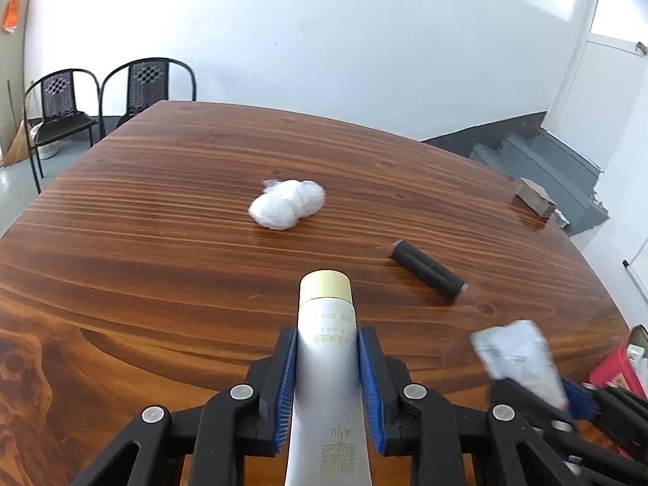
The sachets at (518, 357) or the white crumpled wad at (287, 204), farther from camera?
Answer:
The white crumpled wad.
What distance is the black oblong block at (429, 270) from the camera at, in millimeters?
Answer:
269 millimeters.
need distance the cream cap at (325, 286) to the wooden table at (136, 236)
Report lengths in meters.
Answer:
0.202 meters.
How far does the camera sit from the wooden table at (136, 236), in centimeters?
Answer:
23.5 centimeters.
